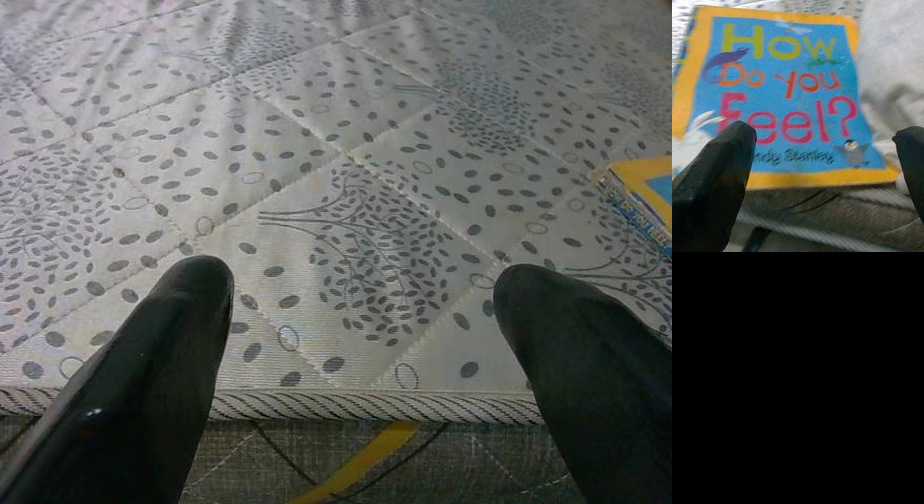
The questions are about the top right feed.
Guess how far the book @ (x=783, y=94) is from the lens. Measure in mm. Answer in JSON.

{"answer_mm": 154}

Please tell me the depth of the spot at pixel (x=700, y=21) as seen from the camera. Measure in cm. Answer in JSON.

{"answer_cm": 18.2}

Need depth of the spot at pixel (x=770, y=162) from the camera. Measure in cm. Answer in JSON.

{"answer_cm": 13.1}

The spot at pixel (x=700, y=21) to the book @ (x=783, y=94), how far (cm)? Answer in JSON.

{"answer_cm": 9.9}

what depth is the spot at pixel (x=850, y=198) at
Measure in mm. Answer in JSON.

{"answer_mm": 133}

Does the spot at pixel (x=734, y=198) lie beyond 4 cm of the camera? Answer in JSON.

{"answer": true}

